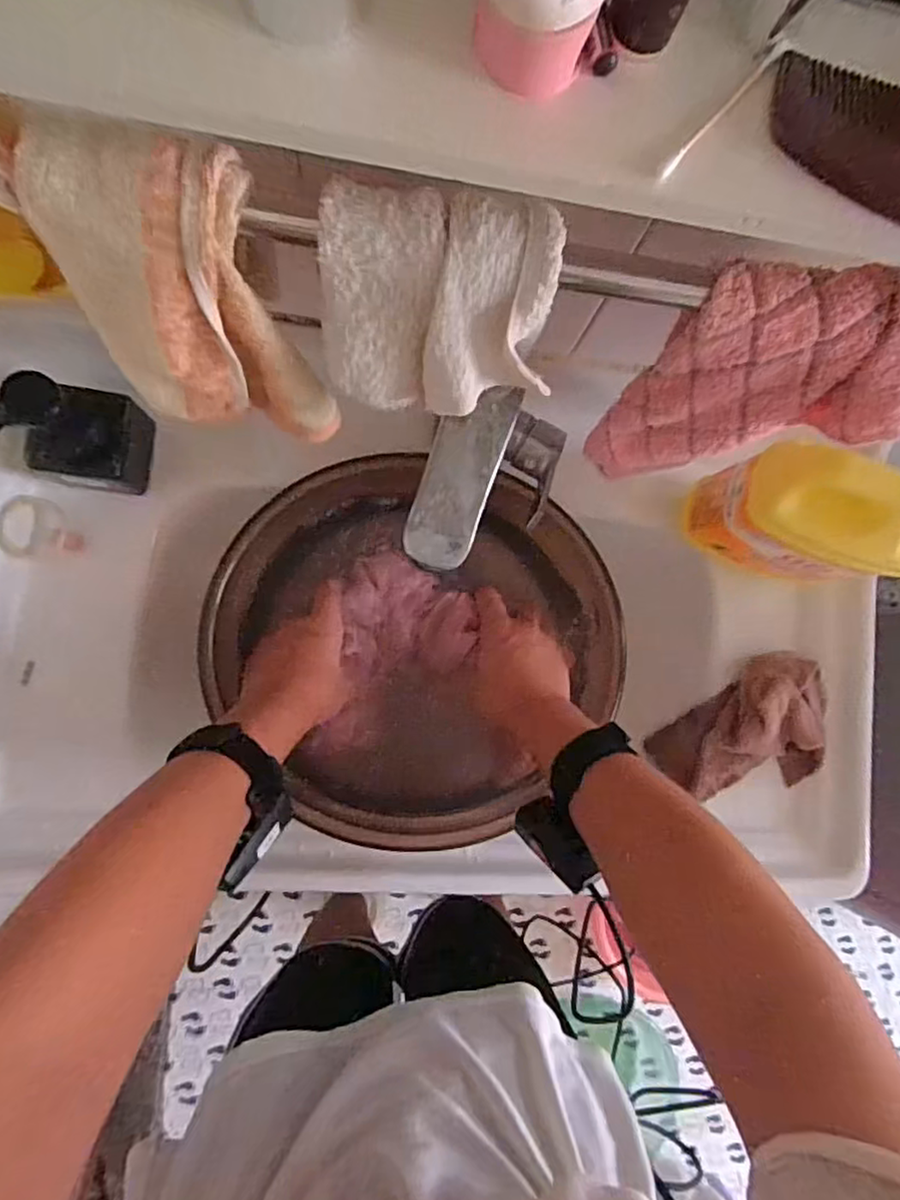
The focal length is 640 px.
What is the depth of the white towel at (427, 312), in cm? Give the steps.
Edges: (317, 260), (563, 260)
Physical size ≈ 11.8 cm
Apparent size = 563 - 317 = 246 px
Depth = focal length · physical size / apparent size = 640 · 11.8 / 246 = 30.7 cm
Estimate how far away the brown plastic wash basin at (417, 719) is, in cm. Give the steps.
Edges: (196, 656), (627, 656)
Physical size ≈ 37.4 cm
Apparent size = 627 - 196 = 431 px
Depth = focal length · physical size / apparent size = 640 · 37.4 / 431 = 55.5 cm
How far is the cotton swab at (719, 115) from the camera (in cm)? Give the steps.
Edges: (786, 40), (656, 179)
Physical size ≈ 6.5 cm
Apparent size = √((786 - 656)² + (179 - 40)²) = 190 px
Depth = focal length · physical size / apparent size = 640 · 6.5 / 190 = 21.9 cm
